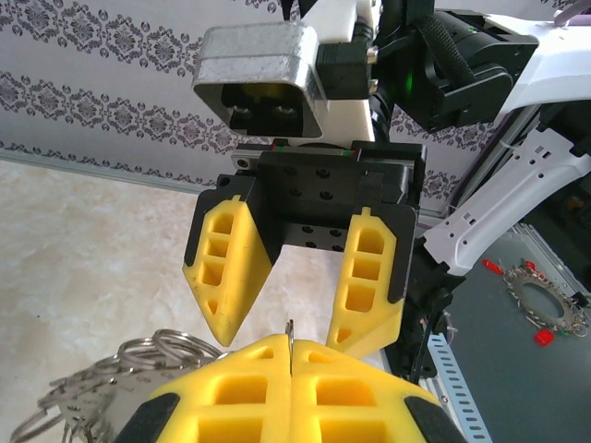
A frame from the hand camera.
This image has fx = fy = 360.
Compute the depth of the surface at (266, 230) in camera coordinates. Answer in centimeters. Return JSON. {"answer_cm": 19.5}
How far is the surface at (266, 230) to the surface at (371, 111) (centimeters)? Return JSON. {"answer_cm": 8.9}
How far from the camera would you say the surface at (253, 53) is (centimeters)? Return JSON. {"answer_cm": 11.7}
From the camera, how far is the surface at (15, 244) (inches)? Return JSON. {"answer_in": 18.7}
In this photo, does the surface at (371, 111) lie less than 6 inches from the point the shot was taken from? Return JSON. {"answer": false}
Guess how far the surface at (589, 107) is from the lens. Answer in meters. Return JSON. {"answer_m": 0.364}
